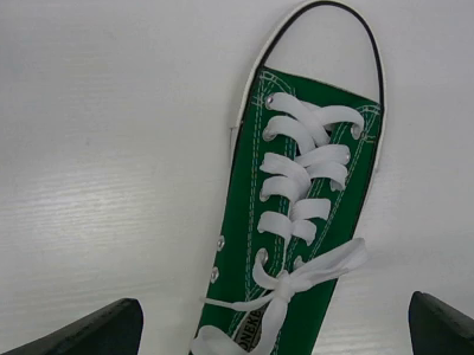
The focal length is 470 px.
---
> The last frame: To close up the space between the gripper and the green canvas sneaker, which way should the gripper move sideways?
Right.
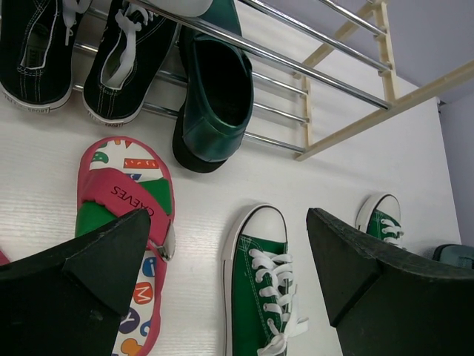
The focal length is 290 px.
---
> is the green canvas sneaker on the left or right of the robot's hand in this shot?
Right.
